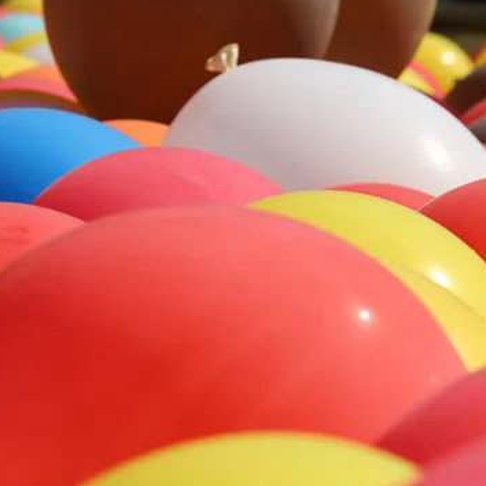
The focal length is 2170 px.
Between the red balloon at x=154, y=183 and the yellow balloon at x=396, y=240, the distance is 0.24m.
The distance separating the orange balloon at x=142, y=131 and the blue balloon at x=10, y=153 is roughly 0.31m.
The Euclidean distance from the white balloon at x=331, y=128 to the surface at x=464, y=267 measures 0.42m.
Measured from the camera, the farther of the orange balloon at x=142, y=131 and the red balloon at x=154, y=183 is the orange balloon.
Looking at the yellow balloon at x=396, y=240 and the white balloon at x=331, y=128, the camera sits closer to the yellow balloon.
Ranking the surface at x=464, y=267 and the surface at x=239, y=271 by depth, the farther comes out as the surface at x=464, y=267.
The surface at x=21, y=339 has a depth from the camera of 1.20m.
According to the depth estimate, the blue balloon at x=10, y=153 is 1.84m from the camera.
